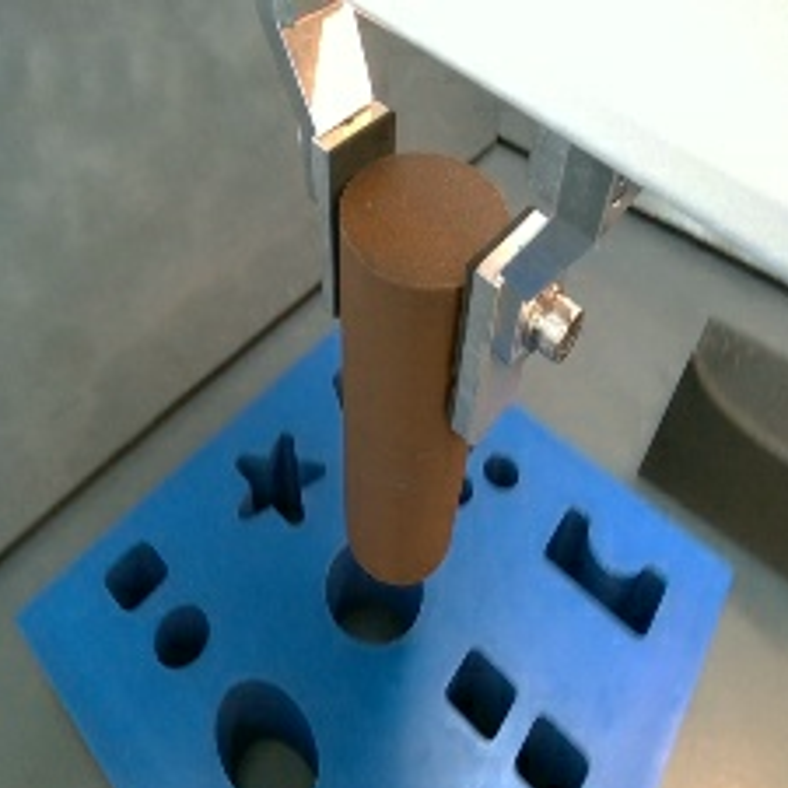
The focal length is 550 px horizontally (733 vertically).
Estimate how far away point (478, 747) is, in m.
0.205
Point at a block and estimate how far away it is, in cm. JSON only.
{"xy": [506, 719], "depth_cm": 21.1}
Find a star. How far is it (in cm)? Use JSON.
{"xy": [274, 481], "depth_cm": 28.8}
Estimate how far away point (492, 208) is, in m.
0.134
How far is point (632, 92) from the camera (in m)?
0.066
